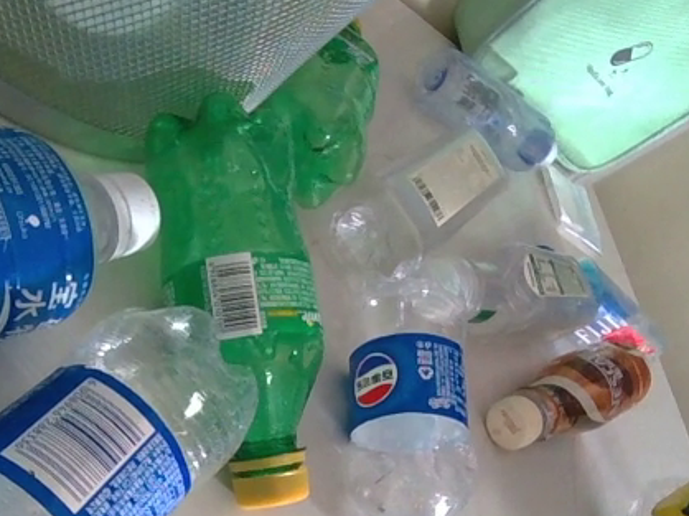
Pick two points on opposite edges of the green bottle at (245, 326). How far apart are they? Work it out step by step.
True size ≈ 16.1 cm
Edges: (208, 97), (275, 504)
Size in the image = √((275 - 208)² + (504 - 97)²) = 412 px
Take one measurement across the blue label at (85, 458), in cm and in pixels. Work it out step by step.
True size ≈ 3.9 cm
Edges: (43, 504), (141, 400)
Size in the image = √((141 - 43)² + (504 - 400)²) = 143 px
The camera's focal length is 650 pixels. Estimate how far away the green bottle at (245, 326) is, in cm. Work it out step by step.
Distance = focal length · true size / size in the image = 650 · 16.1 / 412 = 25.4 cm
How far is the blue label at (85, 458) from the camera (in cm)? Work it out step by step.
Distance = focal length · true size / size in the image = 650 · 3.9 / 143 = 17.7 cm
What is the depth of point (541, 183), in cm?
68.9
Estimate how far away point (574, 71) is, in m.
0.64
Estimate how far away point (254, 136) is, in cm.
26.1
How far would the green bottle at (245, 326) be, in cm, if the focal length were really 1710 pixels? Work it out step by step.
Distance = focal length · true size / size in the image = 1710 · 16.1 / 412 = 66.8 cm
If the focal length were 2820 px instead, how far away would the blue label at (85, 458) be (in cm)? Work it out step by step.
Distance = focal length · true size / size in the image = 2820 · 3.9 / 143 = 76.9 cm
